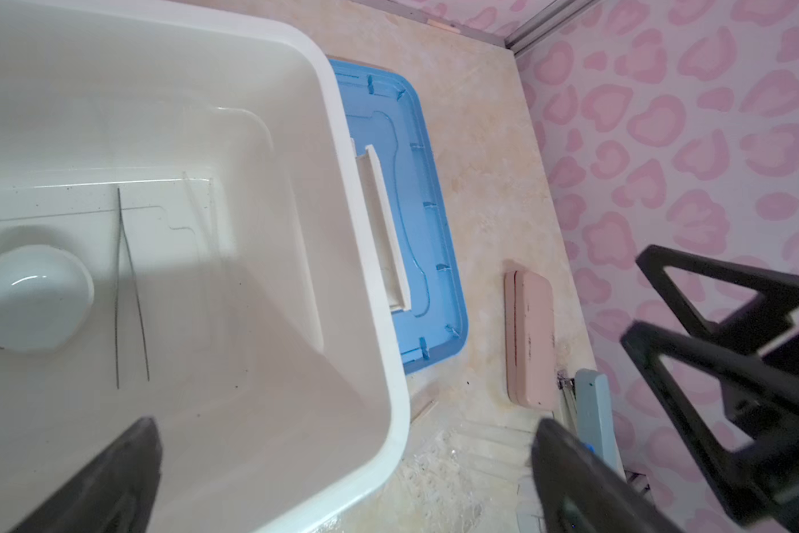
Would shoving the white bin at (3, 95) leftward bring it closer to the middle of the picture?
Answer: no
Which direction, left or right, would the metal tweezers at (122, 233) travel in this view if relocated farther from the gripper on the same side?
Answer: left
